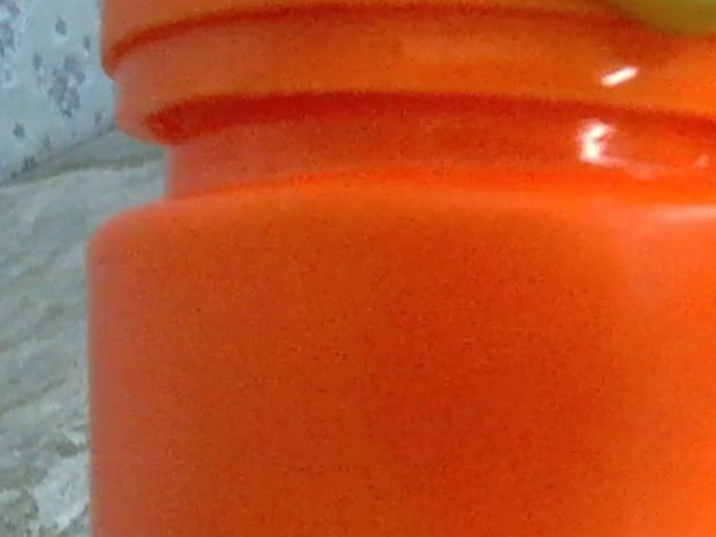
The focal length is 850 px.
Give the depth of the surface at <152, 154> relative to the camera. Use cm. around 71.6 cm
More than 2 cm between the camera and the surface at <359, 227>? yes
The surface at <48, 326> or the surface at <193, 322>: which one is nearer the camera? the surface at <193, 322>
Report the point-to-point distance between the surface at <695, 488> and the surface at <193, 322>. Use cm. around 3.0 cm
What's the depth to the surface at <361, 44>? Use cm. around 4.8 cm
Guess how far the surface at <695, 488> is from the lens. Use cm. around 4.4 cm
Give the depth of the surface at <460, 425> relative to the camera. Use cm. around 4.4 cm
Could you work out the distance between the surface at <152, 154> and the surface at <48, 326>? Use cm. around 24.1 cm
